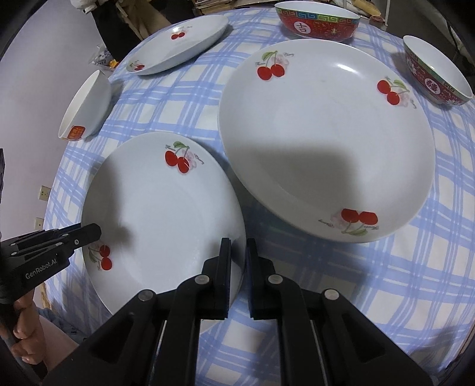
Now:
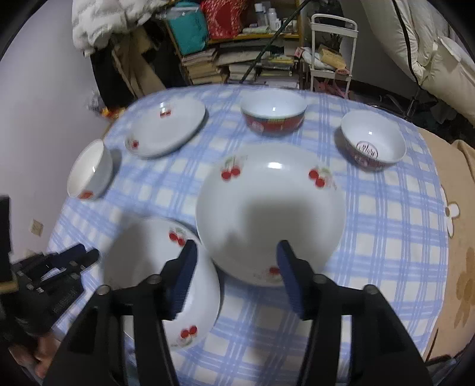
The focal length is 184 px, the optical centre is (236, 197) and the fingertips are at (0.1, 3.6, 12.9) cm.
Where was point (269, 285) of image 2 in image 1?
[347, 240]
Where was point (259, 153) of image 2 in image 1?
[309, 51]
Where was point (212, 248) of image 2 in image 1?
[247, 169]
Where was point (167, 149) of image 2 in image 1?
[179, 59]
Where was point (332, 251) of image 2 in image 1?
[424, 195]
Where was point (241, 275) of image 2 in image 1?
[294, 218]
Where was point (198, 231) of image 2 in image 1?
[222, 148]
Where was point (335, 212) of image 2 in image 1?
[420, 139]
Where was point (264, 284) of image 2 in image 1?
[338, 236]
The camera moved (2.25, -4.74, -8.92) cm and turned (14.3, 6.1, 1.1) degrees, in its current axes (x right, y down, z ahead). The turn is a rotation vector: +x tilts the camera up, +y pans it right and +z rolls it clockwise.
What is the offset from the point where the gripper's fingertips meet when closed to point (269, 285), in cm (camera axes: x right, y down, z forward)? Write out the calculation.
Match in image 1: (347, 240)
Lens distortion: too large to triangulate
Depth by eye ~ 17.7 cm
Right of the camera ~ 3.5 cm
Down from the camera ~ 9.4 cm
From the fingertips = (right, down, depth) - fingertips = (3.5, 9.4, 17.7) - (0.1, 3.6, 12.9) = (3.4, 5.8, 4.8) cm
Between the fingers? no
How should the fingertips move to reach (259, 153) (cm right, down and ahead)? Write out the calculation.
Match in image 1: (309, 51)
Lens distortion: too large to triangulate
Depth by eye ~ 25.9 cm
Right of the camera = (x - centre x) * depth / focal length = (259 - 236) * 25.9 / 184 = 3.2 cm
Down from the camera = (y - centre y) * depth / focal length = (153 - 197) * 25.9 / 184 = -6.2 cm
From the fingertips = (right, down, depth) - fingertips = (3.2, -6.2, 25.9) - (0.1, 3.6, 12.9) = (3.1, -9.8, 13.0) cm
Between the fingers? no
